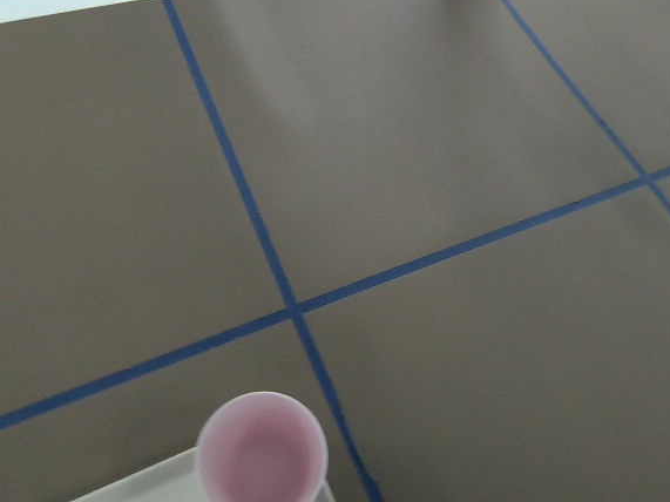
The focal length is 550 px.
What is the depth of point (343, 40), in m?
0.608
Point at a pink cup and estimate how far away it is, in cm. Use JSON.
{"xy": [262, 452], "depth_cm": 38.5}
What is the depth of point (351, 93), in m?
0.574
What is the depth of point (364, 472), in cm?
40.0
